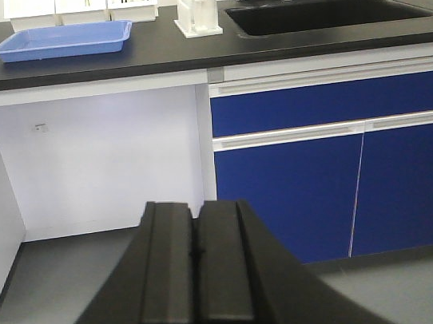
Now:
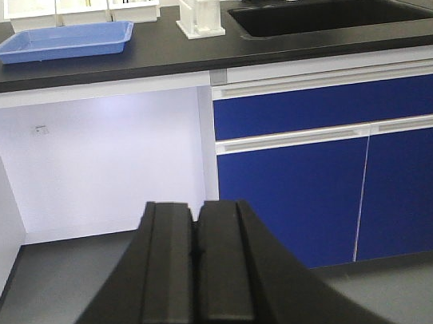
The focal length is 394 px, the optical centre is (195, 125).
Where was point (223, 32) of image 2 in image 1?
[220, 31]
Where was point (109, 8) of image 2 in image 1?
[107, 8]
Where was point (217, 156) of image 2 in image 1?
[214, 153]
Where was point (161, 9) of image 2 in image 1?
[159, 8]
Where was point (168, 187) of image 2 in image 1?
[167, 185]
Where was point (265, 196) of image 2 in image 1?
[262, 192]
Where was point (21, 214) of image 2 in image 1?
[21, 211]
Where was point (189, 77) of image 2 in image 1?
[187, 74]
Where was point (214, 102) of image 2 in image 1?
[211, 100]
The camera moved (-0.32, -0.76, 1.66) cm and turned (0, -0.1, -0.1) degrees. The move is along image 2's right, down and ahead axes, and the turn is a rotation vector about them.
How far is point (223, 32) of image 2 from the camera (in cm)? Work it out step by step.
Match in image 1: (220, 31)
Lens distortion: small
Corrected for the turn = (220, 31) rotated by (0, 0.1, 0.1) degrees = (221, 31)
Disparity in x = 221 - 223 = -2 px, too small to triangulate
Depth by eye: about 103.6 cm
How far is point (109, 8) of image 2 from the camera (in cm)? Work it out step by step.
Match in image 1: (107, 8)
Lens distortion: small
Corrected for the turn = (107, 8) rotated by (0, 0.1, 0.1) degrees = (108, 8)
Disparity in x = 108 - 109 = -1 px, too small to triangulate
Depth by eye: about 122.2 cm
